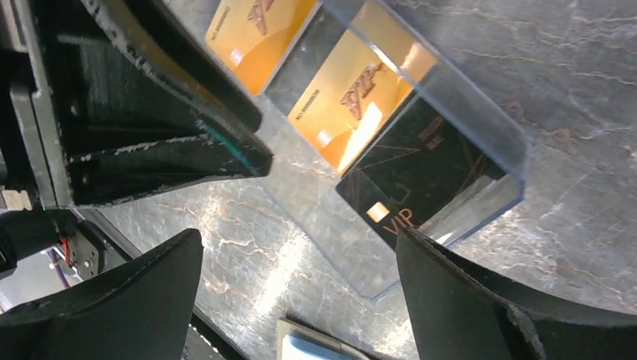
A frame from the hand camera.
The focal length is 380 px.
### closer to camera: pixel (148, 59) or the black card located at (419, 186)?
Pixel (148, 59).

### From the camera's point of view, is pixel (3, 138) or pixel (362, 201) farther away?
Pixel (362, 201).

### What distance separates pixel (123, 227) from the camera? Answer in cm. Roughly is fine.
Approx. 42 cm.

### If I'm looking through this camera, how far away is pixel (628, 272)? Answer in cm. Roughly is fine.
Approx. 18 cm.

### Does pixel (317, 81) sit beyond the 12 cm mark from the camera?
Yes.

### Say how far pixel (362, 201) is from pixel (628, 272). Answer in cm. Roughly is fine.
Approx. 13 cm.

